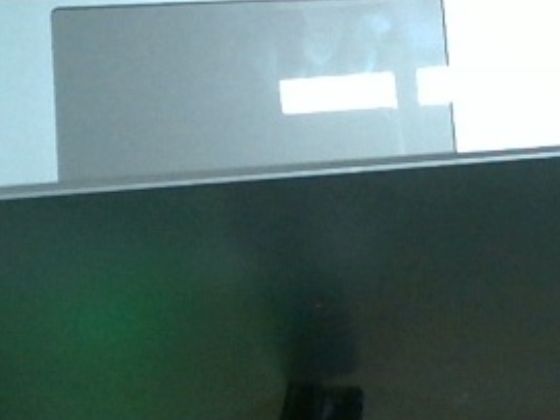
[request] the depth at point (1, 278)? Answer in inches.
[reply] 5.2 in
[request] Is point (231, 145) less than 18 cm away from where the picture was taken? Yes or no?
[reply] no
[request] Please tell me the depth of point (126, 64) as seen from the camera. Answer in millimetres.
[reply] 273 mm
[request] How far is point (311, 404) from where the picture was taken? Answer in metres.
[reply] 0.155 m
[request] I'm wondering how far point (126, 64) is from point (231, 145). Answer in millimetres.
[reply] 44 mm
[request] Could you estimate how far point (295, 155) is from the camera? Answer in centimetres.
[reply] 27.5 cm
